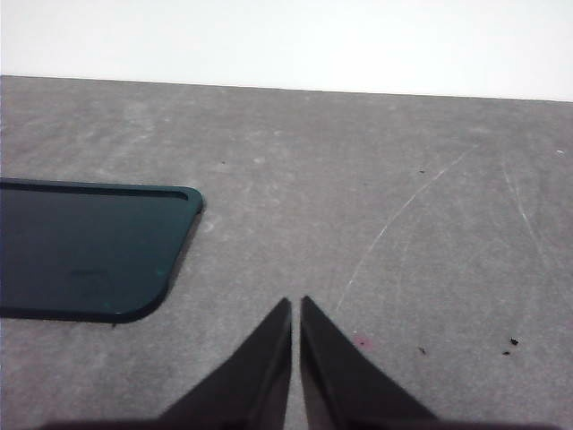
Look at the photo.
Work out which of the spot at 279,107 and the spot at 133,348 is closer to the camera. spot at 133,348
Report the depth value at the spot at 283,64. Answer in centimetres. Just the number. 65.2
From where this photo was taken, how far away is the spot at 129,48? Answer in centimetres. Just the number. 65.0
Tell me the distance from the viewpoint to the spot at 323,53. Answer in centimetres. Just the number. 64.0
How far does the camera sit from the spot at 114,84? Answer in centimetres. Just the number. 67.1
